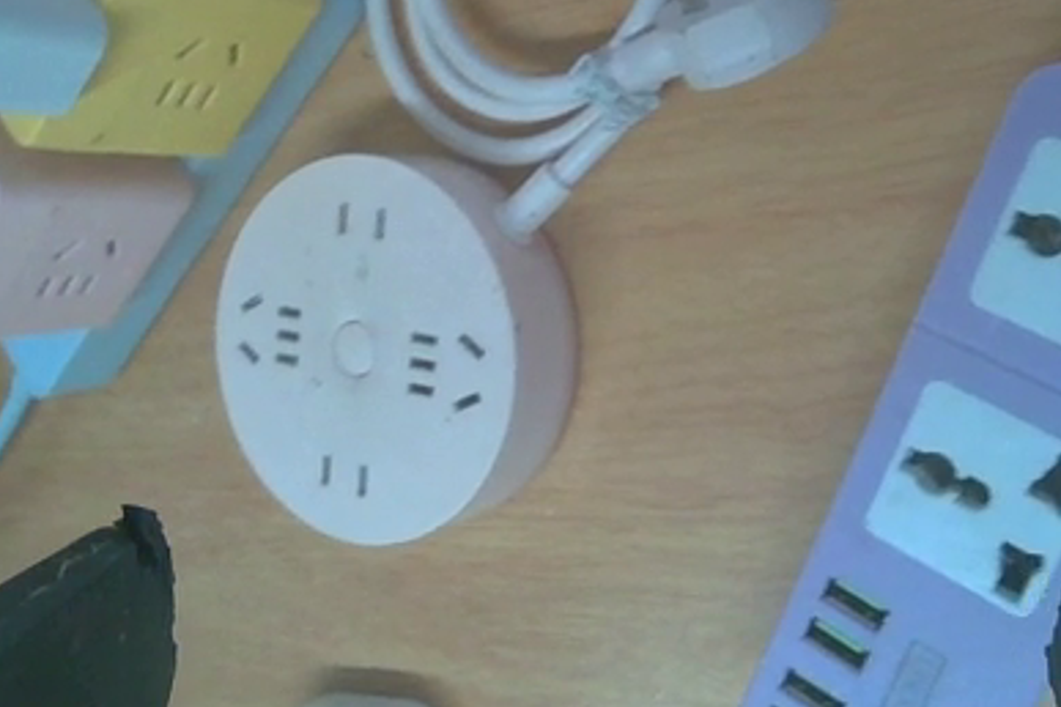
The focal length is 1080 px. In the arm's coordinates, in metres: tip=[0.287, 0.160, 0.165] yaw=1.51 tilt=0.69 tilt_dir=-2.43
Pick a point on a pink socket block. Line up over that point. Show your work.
Pink socket block: pixel (28, 239)
Going straight down, the gripper lands at: (940, 402)
Error right in the picture ≈ -0.215 m
Error up in the picture ≈ 0.031 m
Picture right, in the arm's axes = (cos(yaw), sin(yaw)) = (cos(1.51), sin(1.51)) = (0.061, 0.998)
Picture up, in the arm's axes = (-sin(yaw), cos(yaw)) = (-0.998, 0.061)
Move = error right × picture right + error up × picture up = -0.215 × (0.061, 0.998) + 0.031 × (-0.998, 0.061) = (-0.044, -0.213) m
Goal = tip + move = (0.287, 0.160) + (-0.044, -0.213) = (0.243, -0.053) m
Length of the move = √((-0.044)² + (-0.213)²) = 0.217 m
Already lined up (within 0.02 m)? 0.217 ≥ 0.02, so no
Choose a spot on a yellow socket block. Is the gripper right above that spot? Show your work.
Yellow socket block: pixel (206, 1)
Going straight down, the gripper lands at: (940, 402)
Error right in the picture ≈ -0.160 m
Error up in the picture ≈ 0.086 m
Picture right, in the arm's axes = (cos(yaw), sin(yaw)) = (cos(1.51), sin(1.51)) = (0.061, 0.998)
Picture up, in the arm's axes = (-sin(yaw), cos(yaw)) = (-0.998, 0.061)
Move = error right × picture right + error up × picture up = -0.160 × (0.061, 0.998) + 0.086 × (-0.998, 0.061) = (-0.096, -0.154) m
Goal = tip + move = (0.287, 0.160) + (-0.096, -0.154) = (0.191, 0.006) m
Length of the move = √((-0.096)² + (-0.154)²) = 0.181 m
Lined up (within 0.02 m)? 0.181 ≥ 0.02, so no
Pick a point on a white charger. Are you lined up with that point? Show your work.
White charger: pixel (396, 316)
Going straight down, the gripper lands at: (940, 402)
Error right in the picture ≈ -0.133 m
Error up in the picture ≈ 0.012 m
Picture right, in the arm's axes = (cos(yaw), sin(yaw)) = (cos(1.51), sin(1.51)) = (0.061, 0.998)
Picture up, in the arm's axes = (-sin(yaw), cos(yaw)) = (-0.998, 0.061)
Move = error right × picture right + error up × picture up = -0.133 × (0.061, 0.998) + 0.012 × (-0.998, 0.061) = (-0.020, -0.132) m
Goal = tip + move = (0.287, 0.160) + (-0.020, -0.132) = (0.267, 0.028) m
Length of the move = √((-0.020)² + (-0.132)²) = 0.134 m
Lined up (within 0.02 m)? 0.134 ≥ 0.02, so no
